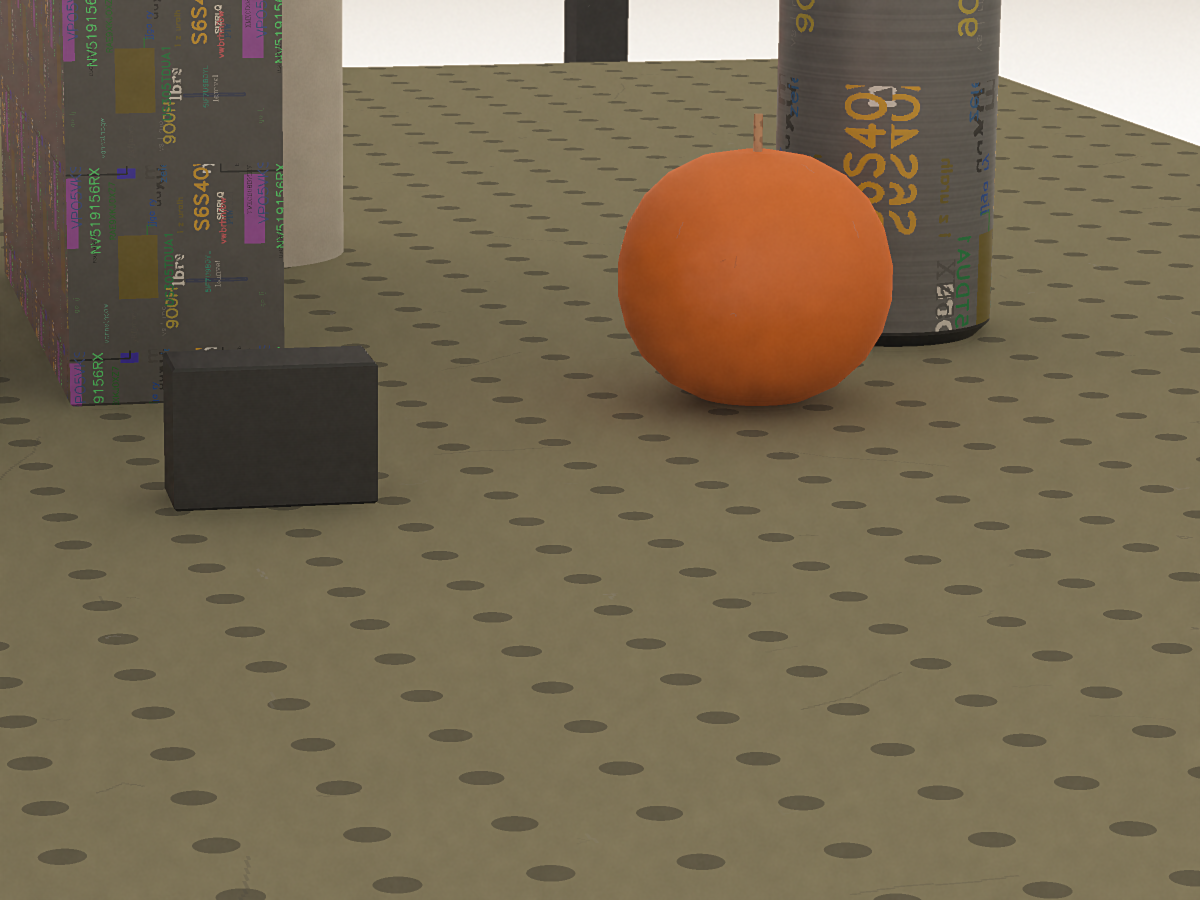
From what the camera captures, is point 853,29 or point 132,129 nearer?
point 132,129

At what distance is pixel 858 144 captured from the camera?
107.2 centimetres

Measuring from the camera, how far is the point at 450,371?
104.5cm

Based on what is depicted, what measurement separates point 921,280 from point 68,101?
10.33 inches

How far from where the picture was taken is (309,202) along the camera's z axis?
3.959 feet

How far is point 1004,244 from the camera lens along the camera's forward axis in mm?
1266

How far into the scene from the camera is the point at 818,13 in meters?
1.07

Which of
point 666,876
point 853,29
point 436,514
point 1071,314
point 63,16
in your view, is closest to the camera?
point 666,876

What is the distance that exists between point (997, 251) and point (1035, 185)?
0.15m

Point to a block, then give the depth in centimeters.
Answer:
[270, 427], 88.0 centimeters

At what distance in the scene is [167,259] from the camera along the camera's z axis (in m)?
0.99

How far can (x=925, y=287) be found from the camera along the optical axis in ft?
3.55

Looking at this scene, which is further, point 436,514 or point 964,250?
point 964,250

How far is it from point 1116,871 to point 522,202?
73.3 cm

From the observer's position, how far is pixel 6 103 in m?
1.15

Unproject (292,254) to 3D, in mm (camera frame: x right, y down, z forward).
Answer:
(-101, -64, 1206)

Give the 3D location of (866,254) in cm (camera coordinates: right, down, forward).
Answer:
(7.1, -5.2, 97.9)

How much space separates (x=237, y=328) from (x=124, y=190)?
49mm
